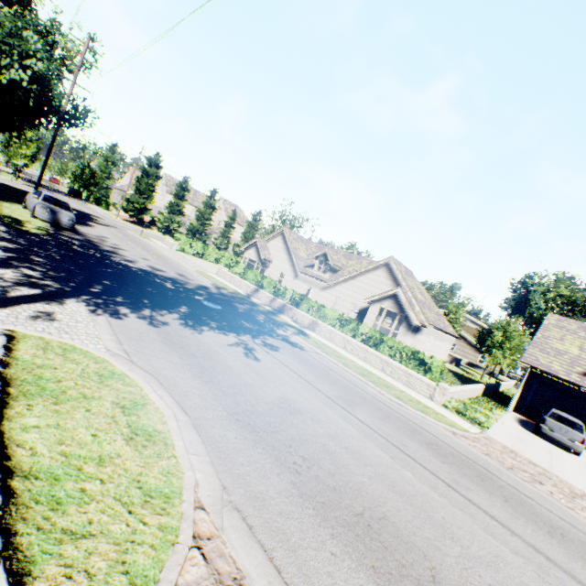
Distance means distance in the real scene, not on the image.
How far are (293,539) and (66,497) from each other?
101 inches

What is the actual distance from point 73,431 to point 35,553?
1517mm

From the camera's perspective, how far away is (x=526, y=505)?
707cm

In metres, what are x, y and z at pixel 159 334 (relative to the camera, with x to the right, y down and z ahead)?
(-3.67, 1.15, 8.08)

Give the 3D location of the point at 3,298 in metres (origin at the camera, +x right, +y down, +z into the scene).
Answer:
(-6.31, 0.11, 6.38)

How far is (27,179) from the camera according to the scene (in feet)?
162

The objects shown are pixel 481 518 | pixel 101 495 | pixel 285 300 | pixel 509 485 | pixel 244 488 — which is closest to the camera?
pixel 101 495

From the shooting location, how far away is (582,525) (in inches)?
288

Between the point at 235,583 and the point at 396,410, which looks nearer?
the point at 235,583

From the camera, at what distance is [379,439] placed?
7305 millimetres

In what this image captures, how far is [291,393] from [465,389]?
43.2 feet

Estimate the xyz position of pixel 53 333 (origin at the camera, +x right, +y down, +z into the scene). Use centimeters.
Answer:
(-479, 82, 587)

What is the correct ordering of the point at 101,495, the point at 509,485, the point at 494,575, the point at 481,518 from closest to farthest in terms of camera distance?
1. the point at 101,495
2. the point at 494,575
3. the point at 481,518
4. the point at 509,485

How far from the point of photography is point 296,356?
1161 cm

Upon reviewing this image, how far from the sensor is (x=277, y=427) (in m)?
5.96

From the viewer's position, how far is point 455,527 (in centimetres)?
513

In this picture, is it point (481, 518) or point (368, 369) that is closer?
point (481, 518)

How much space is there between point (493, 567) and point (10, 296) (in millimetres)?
10582

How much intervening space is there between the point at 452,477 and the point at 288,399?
4.26 metres

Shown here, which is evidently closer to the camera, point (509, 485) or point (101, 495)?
point (101, 495)

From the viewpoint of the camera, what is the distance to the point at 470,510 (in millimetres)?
5867

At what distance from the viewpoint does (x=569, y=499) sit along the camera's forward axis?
8.55m

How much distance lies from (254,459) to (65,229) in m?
20.3
